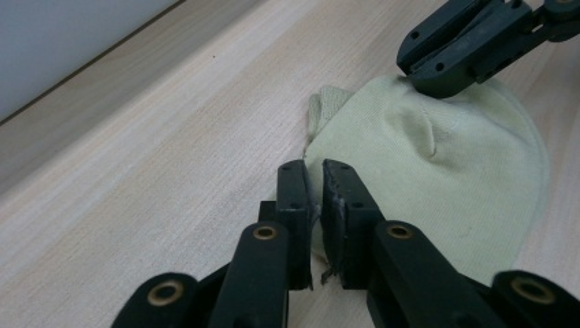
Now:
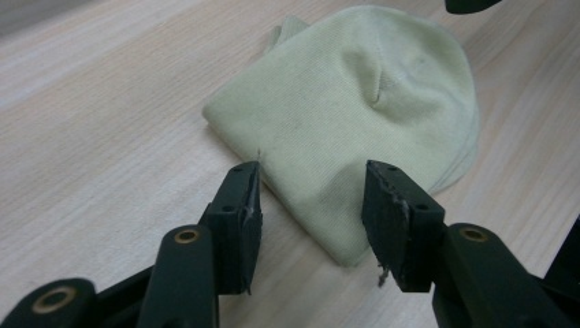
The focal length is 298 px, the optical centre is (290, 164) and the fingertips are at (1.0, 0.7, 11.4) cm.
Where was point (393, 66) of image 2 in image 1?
[442, 117]
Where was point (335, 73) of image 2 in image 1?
[384, 138]
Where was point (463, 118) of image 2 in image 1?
[530, 153]
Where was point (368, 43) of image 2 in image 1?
[409, 102]
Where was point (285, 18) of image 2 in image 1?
[321, 87]
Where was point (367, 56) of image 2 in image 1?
[412, 115]
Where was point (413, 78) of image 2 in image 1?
[467, 124]
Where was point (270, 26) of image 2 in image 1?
[305, 92]
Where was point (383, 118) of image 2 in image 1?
[445, 170]
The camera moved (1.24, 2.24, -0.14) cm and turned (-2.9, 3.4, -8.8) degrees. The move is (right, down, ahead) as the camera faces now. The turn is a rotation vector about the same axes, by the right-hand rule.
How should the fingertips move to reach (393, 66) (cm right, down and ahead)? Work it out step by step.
In image 1: (442, 117)
Lens distortion: small
With the camera's turn undone = (442, 117) rotated by (2.9, -3.4, 8.8) degrees = (428, 125)
Shift in y = 125 - 66 = 59 px
Pixels from centre = 125 - 164 = -39 px
Depth = (focal length * move down - pixels from centre * move ahead) / shift = (298 * 2.24 - (-39) * (-0.14)) / 59 = (667.52 - 5.46) / 59 = 662.06 / 59 = 11.2 cm
Right of the camera = (x - centre x) * depth / focal length = (393 - 290) * 11.2 / 298 = 3.9 cm
Down from the camera = (y - centre y) * depth / focal length = (66 - 164) * 11.2 / 298 = -3.7 cm
Offset = (right, down, depth) - fingertips = (3.9, -3.7, 11.2) - (1.0, 0.7, 11.4) = (2.9, -4.4, -0.2) cm
If I closed now, would that point be between the fingertips? no
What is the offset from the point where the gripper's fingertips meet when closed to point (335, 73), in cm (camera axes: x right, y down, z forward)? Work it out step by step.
In image 1: (384, 138)
Lens distortion: small
With the camera's turn undone = (384, 138) rotated by (2.9, -3.4, 8.8) degrees = (369, 137)
Shift in y = 137 - 73 = 64 px
Pixels from centre = 137 - 164 = -27 px
Depth = (focal length * move down - pixels from centre * move ahead) / shift = (298 * 2.24 - (-27) * (-0.14)) / 64 = (667.52 - 3.78) / 64 = 663.74 / 64 = 10.4 cm
Right of the camera = (x - centre x) * depth / focal length = (335 - 290) * 10.4 / 298 = 1.6 cm
Down from the camera = (y - centre y) * depth / focal length = (73 - 164) * 10.4 / 298 = -3.2 cm
Offset = (right, down, depth) - fingertips = (1.6, -3.2, 10.4) - (1.0, 0.7, 11.4) = (0.6, -3.9, -1.0) cm
If I closed now, would that point be between the fingertips? no
